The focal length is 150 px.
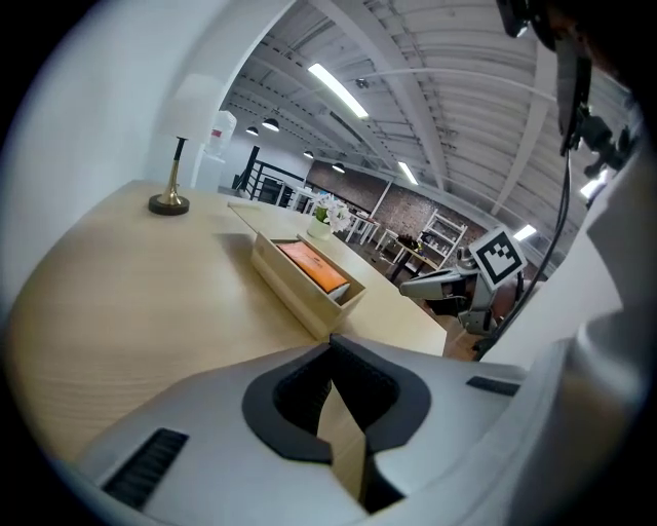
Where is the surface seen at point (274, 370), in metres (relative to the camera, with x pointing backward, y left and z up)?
(-0.066, 0.028, -0.054)

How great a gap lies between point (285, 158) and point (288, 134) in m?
0.930

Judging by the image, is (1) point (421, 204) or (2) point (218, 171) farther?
(1) point (421, 204)

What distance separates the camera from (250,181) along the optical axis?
3437 mm

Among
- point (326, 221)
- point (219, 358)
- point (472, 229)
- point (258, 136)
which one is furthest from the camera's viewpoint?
point (258, 136)

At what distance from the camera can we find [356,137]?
3.485 m

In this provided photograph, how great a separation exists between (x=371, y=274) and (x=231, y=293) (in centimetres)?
50.2

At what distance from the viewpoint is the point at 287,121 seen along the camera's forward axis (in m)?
3.811

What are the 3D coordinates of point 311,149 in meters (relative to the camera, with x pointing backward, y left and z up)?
(-5.029, 0.685, 4.206)

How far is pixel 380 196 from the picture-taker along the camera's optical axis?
460.5 centimetres

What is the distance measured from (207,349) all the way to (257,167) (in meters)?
4.432

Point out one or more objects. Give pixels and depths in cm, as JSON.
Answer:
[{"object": "box", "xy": [290, 294], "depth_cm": 26.7}]

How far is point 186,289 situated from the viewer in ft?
0.637

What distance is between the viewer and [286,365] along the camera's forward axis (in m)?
0.071

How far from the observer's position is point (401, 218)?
440.5cm

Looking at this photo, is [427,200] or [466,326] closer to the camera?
[466,326]

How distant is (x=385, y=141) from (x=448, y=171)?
5.758ft

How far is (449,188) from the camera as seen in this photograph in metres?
3.678
